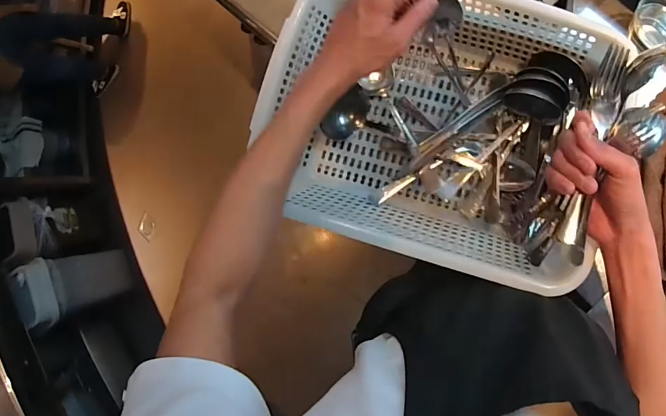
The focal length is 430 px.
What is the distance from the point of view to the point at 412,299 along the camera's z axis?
0.44 metres

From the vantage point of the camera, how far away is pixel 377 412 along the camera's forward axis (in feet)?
0.76

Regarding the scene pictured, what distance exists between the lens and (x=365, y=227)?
1.494ft

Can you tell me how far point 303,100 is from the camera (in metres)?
0.38

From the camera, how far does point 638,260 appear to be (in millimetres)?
317

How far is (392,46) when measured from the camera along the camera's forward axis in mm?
365

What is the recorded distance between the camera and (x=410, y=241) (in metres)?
0.44
